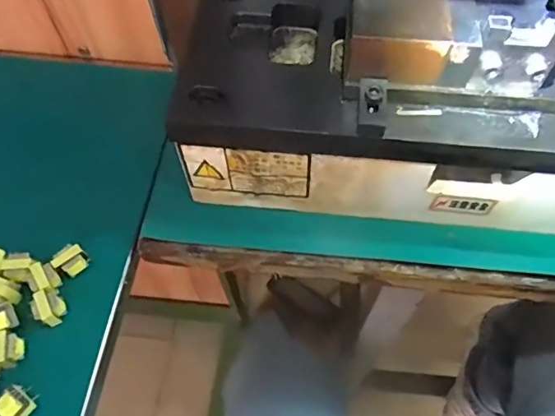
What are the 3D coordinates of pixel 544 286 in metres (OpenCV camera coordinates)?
(0.179, 0.053, 0.317)

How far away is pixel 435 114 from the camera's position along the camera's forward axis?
269mm

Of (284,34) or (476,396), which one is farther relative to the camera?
(476,396)

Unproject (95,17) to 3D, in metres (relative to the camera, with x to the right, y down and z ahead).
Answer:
(-0.146, -0.153, 0.399)

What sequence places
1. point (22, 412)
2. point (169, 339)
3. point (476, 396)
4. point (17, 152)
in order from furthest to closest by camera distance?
point (169, 339), point (476, 396), point (17, 152), point (22, 412)

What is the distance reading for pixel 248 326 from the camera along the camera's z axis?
992mm

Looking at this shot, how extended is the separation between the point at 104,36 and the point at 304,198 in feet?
0.758

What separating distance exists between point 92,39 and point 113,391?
721 millimetres

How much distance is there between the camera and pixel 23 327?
31.7 cm

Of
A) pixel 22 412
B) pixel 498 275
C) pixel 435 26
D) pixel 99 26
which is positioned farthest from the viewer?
pixel 99 26

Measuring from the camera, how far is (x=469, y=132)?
0.262 m

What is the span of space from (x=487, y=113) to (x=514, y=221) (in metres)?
0.094

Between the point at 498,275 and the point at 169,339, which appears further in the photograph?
the point at 169,339

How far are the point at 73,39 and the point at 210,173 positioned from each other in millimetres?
211

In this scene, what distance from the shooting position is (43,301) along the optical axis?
1.033 feet

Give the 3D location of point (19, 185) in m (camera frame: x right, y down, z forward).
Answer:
(-0.316, -0.028, 0.611)

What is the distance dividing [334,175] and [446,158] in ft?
0.223

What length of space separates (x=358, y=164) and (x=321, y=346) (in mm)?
772

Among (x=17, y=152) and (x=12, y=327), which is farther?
(x=17, y=152)

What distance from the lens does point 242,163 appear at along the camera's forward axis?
0.300 metres

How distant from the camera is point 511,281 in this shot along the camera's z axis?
319 millimetres

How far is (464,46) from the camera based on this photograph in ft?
0.780

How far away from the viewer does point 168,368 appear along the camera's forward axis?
1.016m
